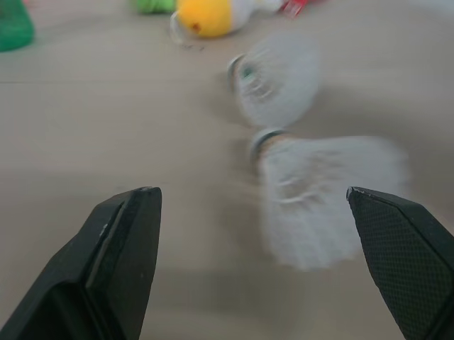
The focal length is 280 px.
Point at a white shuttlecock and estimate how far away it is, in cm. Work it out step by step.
Position in the image: (273, 78)
Opposite edges: (257, 44), (302, 115)
Size in the image = √((302 - 257)² + (115 - 44)²) = 84 px
Actual size ≈ 5.9 cm
Distance from the camera = focal length × actual size / size in the image = 280 × 5.9 / 84 = 19.7 cm
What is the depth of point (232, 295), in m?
0.093
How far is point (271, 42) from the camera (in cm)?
19.2
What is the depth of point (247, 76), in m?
0.189
